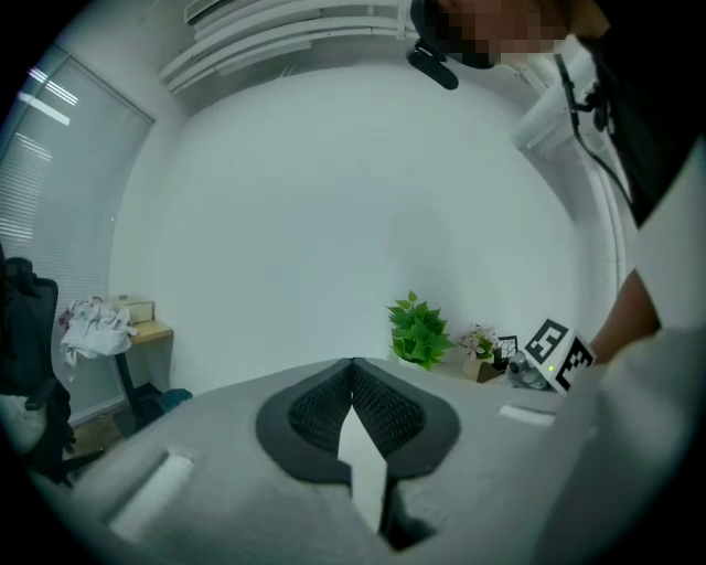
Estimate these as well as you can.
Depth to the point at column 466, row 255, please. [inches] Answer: 24.4 in.
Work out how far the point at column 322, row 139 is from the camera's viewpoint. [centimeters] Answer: 68.4 cm.
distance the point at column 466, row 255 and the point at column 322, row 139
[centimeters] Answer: 87.2 cm.
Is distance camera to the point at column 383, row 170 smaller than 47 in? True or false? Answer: True.
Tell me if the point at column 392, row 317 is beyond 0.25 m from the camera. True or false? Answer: True.
